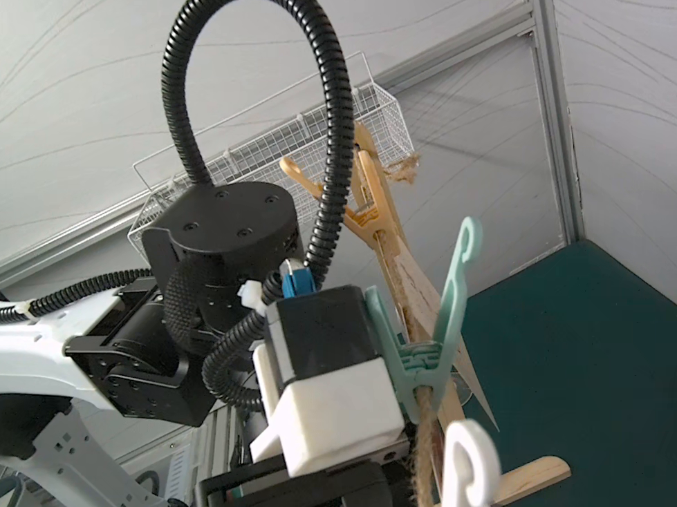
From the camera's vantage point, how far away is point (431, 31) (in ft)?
2.29

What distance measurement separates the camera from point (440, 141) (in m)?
0.76

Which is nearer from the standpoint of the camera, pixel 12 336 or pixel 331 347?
pixel 331 347

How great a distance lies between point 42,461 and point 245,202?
0.37m

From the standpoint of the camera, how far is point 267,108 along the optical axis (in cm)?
70.3

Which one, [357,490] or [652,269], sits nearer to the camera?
[357,490]

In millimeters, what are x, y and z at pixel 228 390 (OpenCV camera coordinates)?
(-55, 66, 239)

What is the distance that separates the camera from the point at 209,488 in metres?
0.19

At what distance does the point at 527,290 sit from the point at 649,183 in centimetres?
27.5

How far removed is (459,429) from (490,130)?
2.458 feet

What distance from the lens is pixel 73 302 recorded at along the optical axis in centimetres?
35.0

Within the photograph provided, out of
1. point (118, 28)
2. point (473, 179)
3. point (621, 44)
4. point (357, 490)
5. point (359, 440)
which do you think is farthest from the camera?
point (473, 179)

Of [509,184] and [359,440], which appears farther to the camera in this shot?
[509,184]

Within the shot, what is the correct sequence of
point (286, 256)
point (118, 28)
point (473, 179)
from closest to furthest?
1. point (286, 256)
2. point (118, 28)
3. point (473, 179)

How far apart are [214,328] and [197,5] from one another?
0.437 feet

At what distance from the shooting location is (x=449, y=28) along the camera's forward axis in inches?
27.53

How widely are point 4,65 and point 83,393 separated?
1.595 ft

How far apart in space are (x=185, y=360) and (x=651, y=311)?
2.266 feet

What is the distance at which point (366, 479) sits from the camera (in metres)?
0.18

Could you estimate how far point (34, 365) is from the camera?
1.113ft

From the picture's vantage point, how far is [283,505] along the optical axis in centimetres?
18.0

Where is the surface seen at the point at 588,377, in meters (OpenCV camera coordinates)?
(0.363, 0.167, 0.627)

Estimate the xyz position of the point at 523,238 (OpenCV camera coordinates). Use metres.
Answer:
(0.350, -0.025, 0.853)
